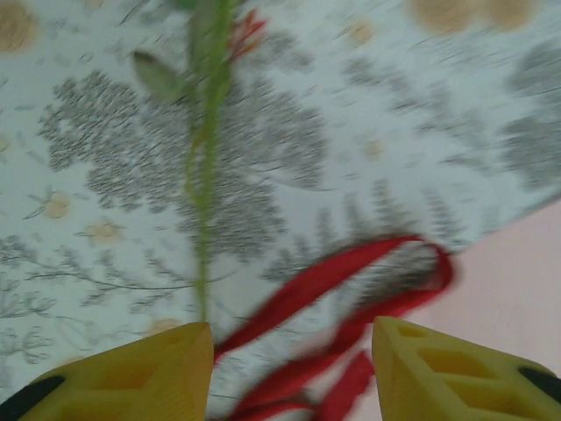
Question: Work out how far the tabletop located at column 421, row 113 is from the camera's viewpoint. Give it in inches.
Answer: 7.9 inches

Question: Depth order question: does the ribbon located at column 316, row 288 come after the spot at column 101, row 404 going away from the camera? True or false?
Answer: True

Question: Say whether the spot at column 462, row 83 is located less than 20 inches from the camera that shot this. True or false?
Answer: True

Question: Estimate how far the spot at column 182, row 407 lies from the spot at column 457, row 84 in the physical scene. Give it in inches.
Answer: 8.4 inches

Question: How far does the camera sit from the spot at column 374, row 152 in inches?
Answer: 7.9 inches

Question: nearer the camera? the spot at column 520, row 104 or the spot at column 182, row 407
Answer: The spot at column 182, row 407

